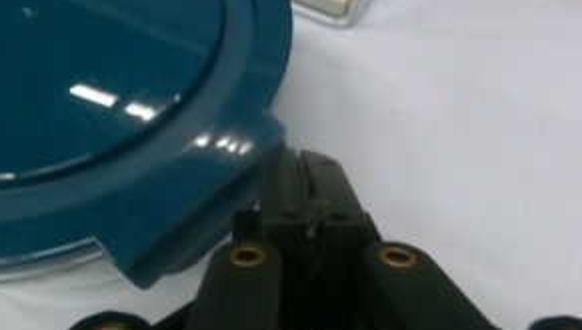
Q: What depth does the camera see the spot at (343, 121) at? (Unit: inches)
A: About 7.7 in.
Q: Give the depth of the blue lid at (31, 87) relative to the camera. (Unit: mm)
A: It's about 91 mm away.
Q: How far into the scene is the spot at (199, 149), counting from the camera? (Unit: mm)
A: Around 89 mm.
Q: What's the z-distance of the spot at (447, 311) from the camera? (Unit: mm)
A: I'd estimate 60 mm.
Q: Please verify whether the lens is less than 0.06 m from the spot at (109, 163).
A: No
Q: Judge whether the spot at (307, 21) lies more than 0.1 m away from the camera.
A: Yes
